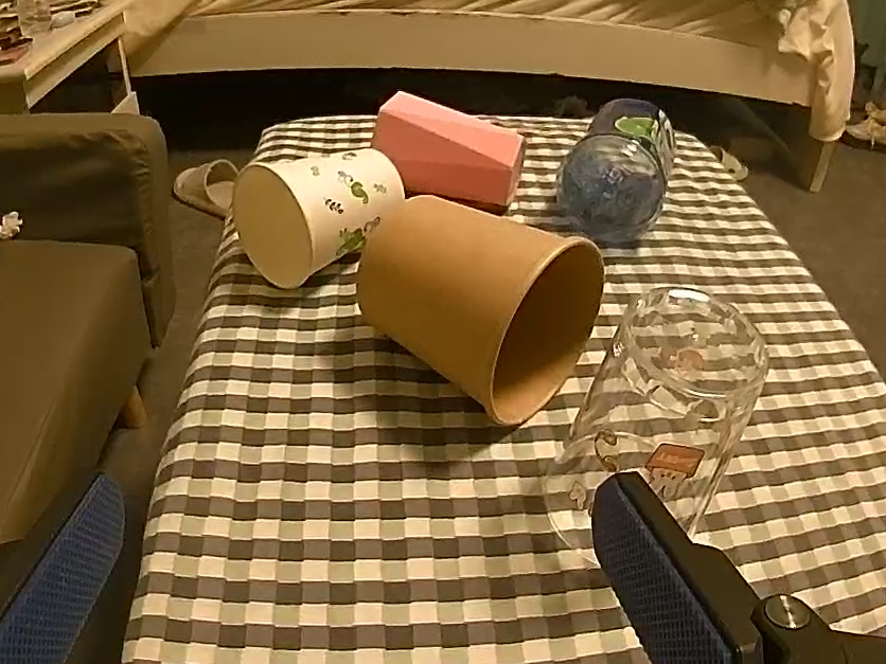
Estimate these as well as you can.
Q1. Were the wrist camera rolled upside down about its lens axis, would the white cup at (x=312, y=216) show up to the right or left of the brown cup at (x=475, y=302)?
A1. right

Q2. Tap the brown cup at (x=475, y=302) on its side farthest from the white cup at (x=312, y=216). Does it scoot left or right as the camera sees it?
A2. left

